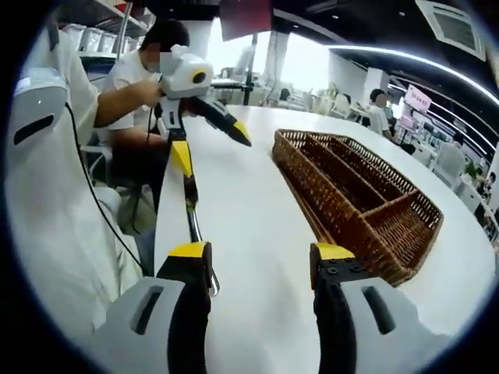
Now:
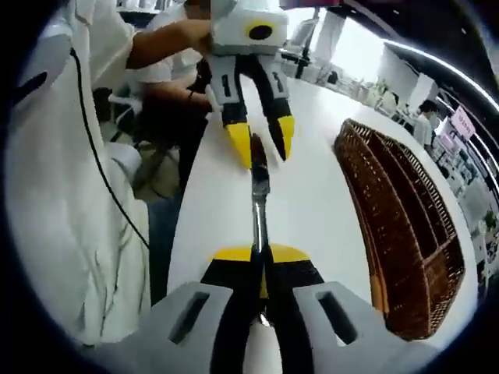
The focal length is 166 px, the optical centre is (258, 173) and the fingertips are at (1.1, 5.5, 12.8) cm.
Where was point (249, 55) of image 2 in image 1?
[190, 97]
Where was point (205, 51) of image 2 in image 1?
[159, 97]
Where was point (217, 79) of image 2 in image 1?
[166, 113]
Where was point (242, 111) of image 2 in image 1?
[182, 134]
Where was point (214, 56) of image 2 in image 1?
[166, 98]
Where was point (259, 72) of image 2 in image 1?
[201, 103]
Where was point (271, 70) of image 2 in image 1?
[210, 101]
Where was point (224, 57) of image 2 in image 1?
[173, 100]
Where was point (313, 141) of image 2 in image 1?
[252, 155]
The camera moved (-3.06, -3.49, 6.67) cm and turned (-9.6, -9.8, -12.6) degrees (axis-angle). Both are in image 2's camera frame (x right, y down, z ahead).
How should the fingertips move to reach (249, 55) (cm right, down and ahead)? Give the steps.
In image 1: (190, 97)
Lens distortion: too large to triangulate
Estimated depth ≈ 15.2 cm
Right of the camera ≈ -1.0 cm
Down from the camera ≈ -13.3 cm
Offset = (right, down, depth) − fingertips = (-1.0, -13.3, 15.2) − (1.1, 5.5, 12.8) = (-2.1, -18.8, 2.4) cm
Is that point where the fingertips would close? no
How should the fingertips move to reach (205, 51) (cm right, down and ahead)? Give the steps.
In image 1: (159, 97)
Lens distortion: too large to triangulate
Estimated depth ≈ 15.4 cm
Right of the camera ≈ -6.4 cm
Down from the camera ≈ -15.0 cm
Offset = (right, down, depth) − fingertips = (-6.4, -15.0, 15.4) − (1.1, 5.5, 12.8) = (-7.5, -20.5, 2.6) cm
Is that point where the fingertips would close? no
